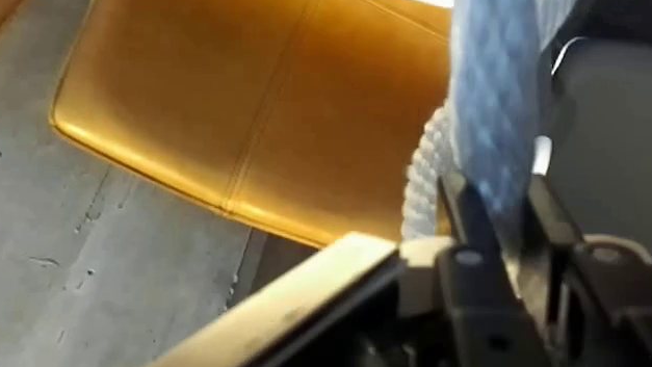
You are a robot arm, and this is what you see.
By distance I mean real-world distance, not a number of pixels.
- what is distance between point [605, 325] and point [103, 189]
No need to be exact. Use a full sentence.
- The 3D distance between point [605, 325] and point [103, 189] comes to 70cm.
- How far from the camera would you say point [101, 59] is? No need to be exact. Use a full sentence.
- In camera coordinates, point [101, 59] has a depth of 67cm.
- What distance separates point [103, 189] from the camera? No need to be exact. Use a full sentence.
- Point [103, 189] sits 76cm from the camera.
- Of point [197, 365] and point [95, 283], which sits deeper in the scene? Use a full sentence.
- Depth comparison of point [197, 365] and point [95, 283]: the farther is point [95, 283].
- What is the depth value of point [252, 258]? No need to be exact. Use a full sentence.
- Point [252, 258] appears at a camera distance of 77cm.
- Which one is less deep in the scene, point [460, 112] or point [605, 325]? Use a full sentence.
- Between point [460, 112] and point [605, 325], the one closer to the camera is point [605, 325].
